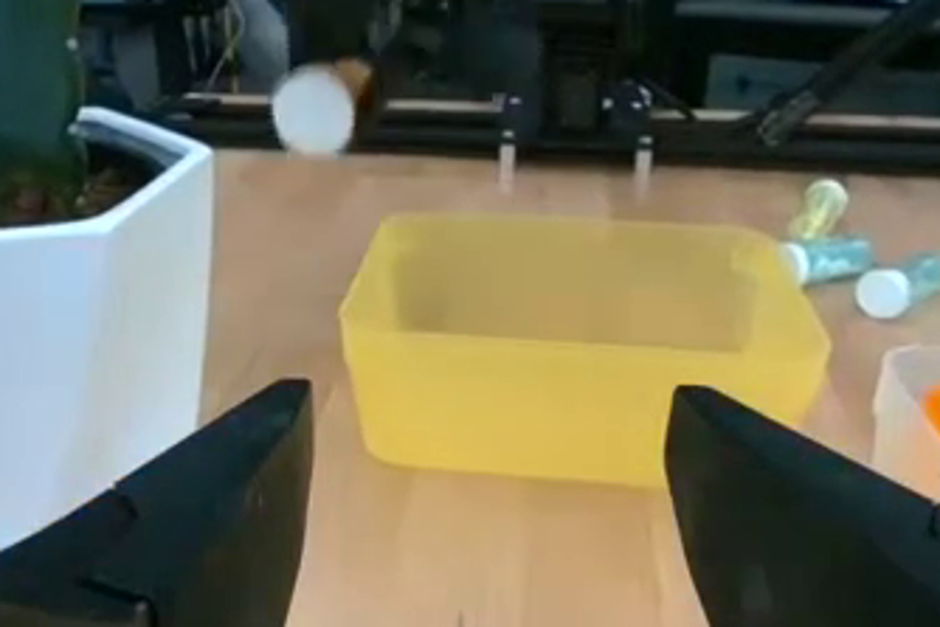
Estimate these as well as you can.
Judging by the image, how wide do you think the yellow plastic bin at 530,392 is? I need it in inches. It's about 7.0 in across.
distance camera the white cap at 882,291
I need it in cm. Close to 49.0 cm.
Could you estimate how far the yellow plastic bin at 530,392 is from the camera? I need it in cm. It's roughly 35.1 cm from the lens.
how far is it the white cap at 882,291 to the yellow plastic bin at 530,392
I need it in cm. Roughly 25.3 cm.
